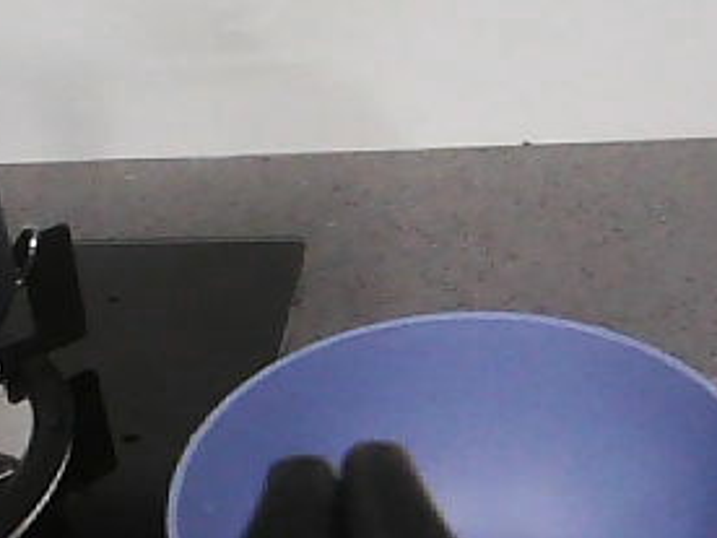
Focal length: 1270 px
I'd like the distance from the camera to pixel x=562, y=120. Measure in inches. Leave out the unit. 25.8
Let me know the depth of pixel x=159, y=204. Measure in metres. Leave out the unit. 0.626
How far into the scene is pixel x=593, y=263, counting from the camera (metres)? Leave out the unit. 0.547
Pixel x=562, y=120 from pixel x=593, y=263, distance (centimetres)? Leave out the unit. 13.1
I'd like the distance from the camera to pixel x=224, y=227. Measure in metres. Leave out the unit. 0.599
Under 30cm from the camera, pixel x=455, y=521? No.
